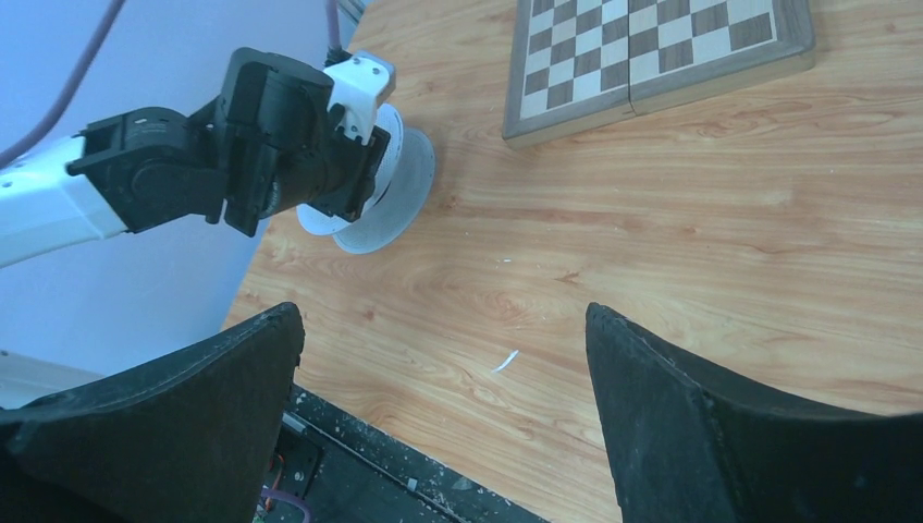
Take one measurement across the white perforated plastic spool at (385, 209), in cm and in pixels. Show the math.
Actual span ~ 18.0 cm
Endpoints: (357, 253), (430, 142)
Apparent span = sqrt((430 - 357)**2 + (253 - 142)**2) = 133 px
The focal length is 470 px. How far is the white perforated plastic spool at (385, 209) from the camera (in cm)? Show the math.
Depth = focal length * actual span / apparent span = 470 * 18.0 / 133 = 63.6 cm
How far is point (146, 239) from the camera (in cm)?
71.9
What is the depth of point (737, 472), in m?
0.07
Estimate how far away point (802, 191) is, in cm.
35.2
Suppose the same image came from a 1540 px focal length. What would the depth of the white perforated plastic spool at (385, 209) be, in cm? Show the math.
Depth = focal length * actual span / apparent span = 1540 * 18.0 / 133 = 208.4 cm
